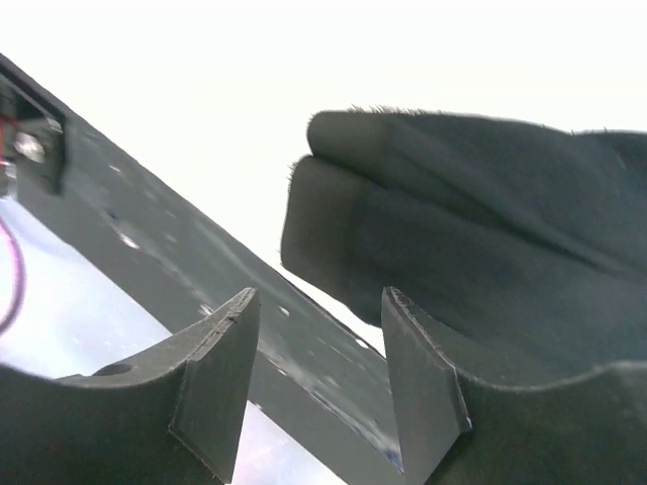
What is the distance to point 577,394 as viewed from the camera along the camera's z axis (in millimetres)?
40

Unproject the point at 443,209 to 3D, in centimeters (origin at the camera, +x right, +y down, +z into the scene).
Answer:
(4.4, -1.4, 14.5)

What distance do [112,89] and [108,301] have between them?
0.183 m

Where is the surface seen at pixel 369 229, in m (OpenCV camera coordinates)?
(0.018, -0.007, 0.161)

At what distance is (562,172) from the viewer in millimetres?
127

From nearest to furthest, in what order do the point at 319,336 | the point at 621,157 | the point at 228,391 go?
the point at 228,391, the point at 621,157, the point at 319,336

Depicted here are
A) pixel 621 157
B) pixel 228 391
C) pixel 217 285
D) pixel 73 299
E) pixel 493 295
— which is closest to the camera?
pixel 228 391

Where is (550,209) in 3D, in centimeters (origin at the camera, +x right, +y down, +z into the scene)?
(7.5, -1.2, 13.1)

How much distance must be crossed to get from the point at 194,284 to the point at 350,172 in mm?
153

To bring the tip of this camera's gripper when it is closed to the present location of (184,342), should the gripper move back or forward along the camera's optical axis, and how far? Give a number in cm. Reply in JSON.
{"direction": "back", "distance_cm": 5.6}

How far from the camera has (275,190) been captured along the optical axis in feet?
0.663

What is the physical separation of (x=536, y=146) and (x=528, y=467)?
110mm

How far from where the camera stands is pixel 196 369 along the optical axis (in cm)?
7.8

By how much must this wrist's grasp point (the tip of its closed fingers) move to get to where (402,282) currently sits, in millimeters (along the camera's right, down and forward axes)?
(34, -5, 14)

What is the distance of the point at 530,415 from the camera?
47 mm

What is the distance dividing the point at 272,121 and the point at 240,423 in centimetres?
13.1

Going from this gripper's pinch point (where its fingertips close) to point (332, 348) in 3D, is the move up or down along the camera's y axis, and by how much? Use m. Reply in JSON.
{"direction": "down", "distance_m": 0.040}

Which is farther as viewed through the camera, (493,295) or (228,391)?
(493,295)

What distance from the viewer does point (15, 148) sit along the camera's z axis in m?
0.288

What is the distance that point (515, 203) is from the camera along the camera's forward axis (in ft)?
0.439

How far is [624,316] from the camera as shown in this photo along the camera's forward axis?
13.6 centimetres

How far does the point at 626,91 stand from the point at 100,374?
0.162 meters

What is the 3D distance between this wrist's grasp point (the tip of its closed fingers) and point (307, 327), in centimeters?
9.0

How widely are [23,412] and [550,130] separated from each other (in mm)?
151

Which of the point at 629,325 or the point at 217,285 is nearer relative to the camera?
the point at 629,325

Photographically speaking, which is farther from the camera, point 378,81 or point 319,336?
point 319,336

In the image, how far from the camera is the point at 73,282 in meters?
0.346
